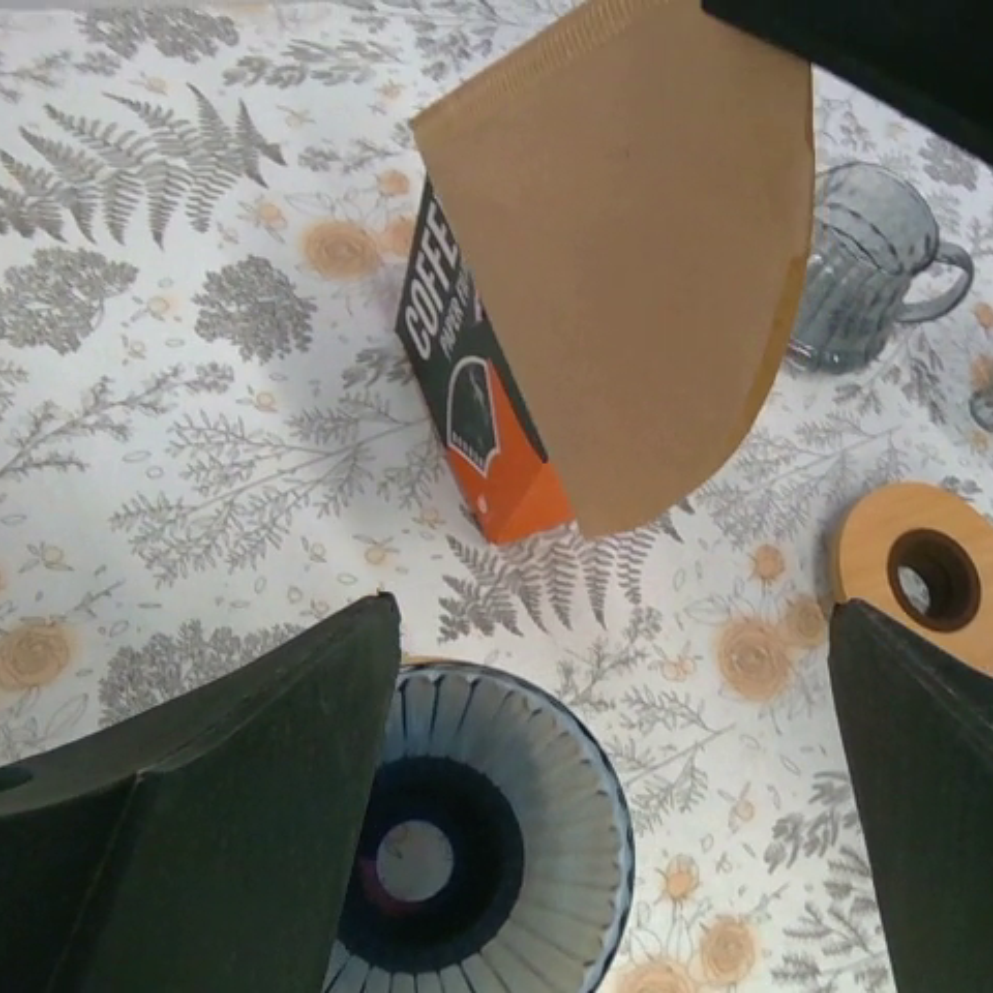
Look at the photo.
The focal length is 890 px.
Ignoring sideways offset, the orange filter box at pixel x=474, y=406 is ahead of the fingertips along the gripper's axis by 21.7 centimetres.
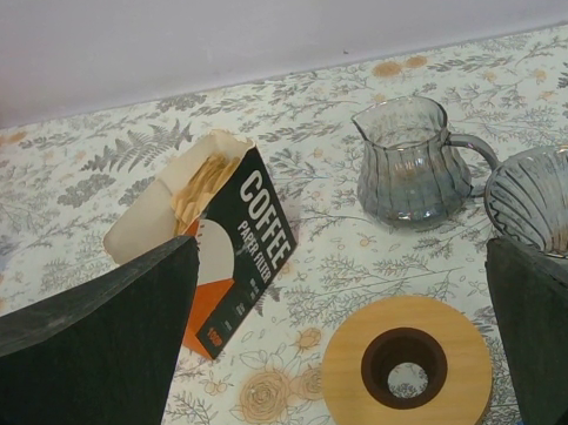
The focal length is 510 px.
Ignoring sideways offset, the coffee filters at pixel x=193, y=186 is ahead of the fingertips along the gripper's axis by 18.3 centimetres.
